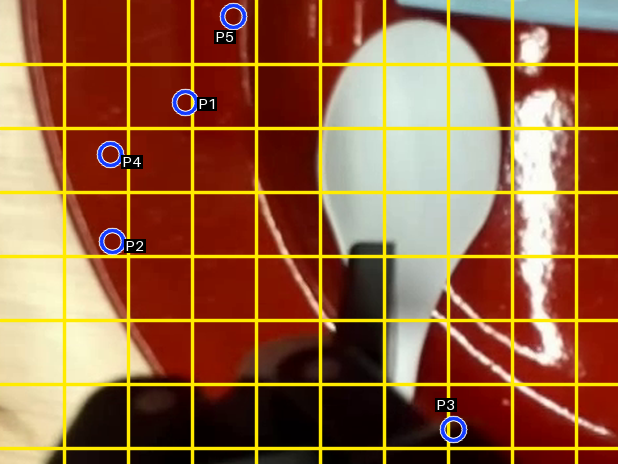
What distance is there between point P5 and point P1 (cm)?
1.8 centimeters

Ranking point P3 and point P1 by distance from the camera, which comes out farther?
Point P1

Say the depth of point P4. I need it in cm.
18.0 centimeters

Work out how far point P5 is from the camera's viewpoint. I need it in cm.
17.0 centimeters

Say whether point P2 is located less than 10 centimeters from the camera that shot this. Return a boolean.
False

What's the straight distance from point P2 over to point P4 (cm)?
1.7 centimeters

